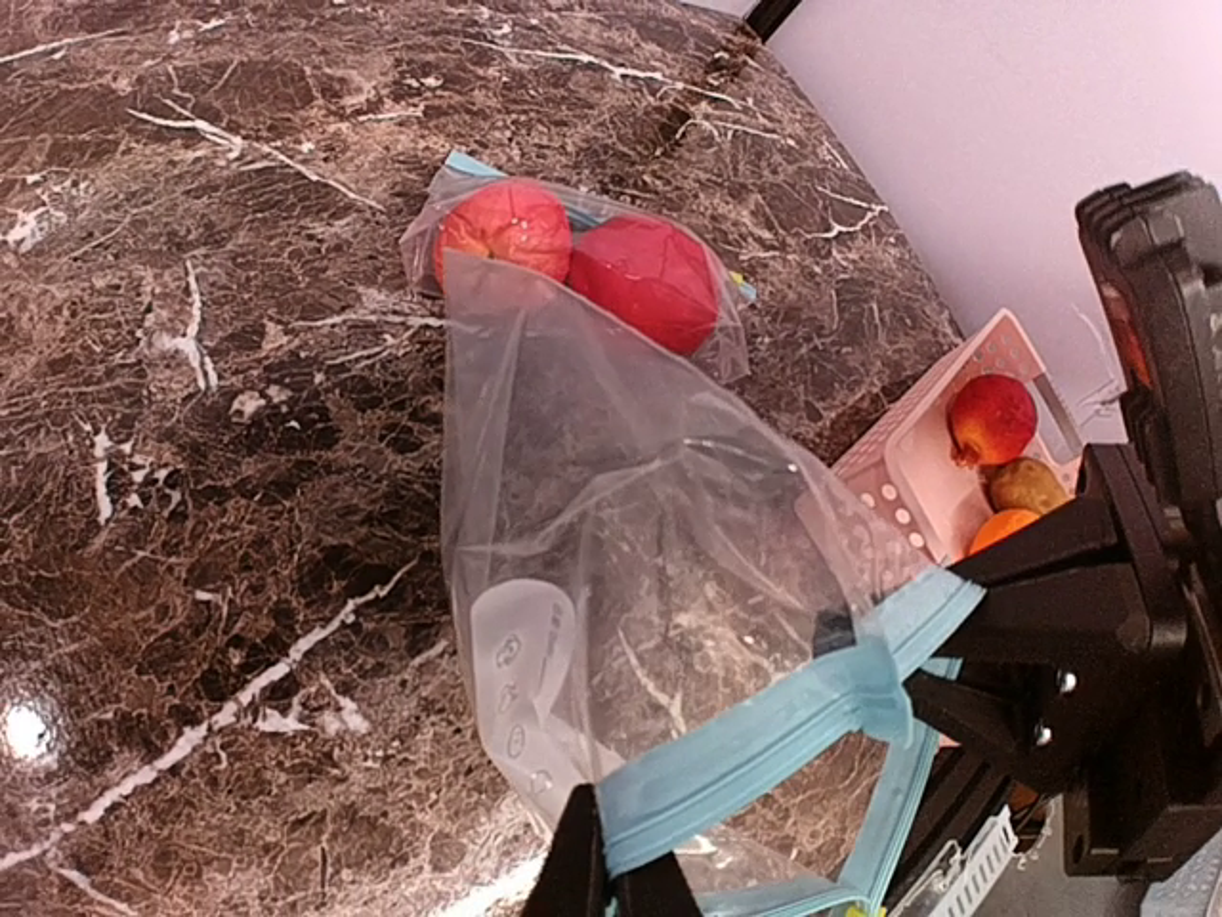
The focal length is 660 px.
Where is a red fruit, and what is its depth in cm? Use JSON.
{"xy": [638, 266], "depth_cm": 28.1}
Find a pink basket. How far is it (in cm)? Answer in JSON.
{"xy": [944, 488], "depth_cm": 44.9}
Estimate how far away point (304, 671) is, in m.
0.226
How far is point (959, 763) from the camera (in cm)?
36.3
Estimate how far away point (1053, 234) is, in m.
0.520
